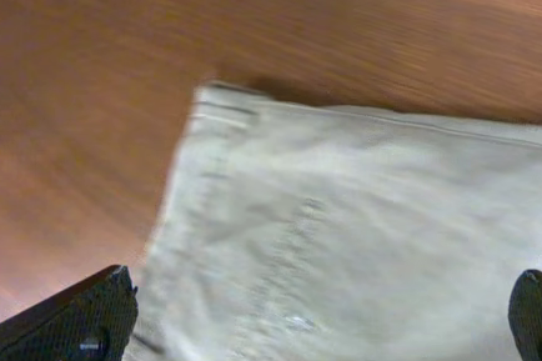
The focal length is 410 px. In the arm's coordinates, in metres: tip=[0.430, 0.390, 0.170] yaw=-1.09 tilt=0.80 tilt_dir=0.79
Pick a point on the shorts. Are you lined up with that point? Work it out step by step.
Shorts: at (426, 231)
Spot straight below the gripper: (408, 282)
Error right in the picture ≈ 0.014 m
Error up in the picture ≈ 0.031 m
Picture right, in the arm's axes = (cos(yaw), sin(yaw)) = (cos(-1.09), sin(-1.09)) = (0.462, -0.887)
Picture up, in the arm's axes = (-sin(yaw), cos(yaw)) = (0.887, 0.462)
Move = error right × picture right + error up × picture up = 0.014 × (0.462, -0.887) + 0.031 × (0.887, 0.462) = (0.034, 0.002) m
Target = tip + move = (0.430, 0.390) + (0.034, 0.002) = (0.464, 0.392) m
Length of the move = √(0.034² + 0.002²) = 0.034 m
Lined up (within 0.02 m)? 0.034 ≥ 0.02, so no
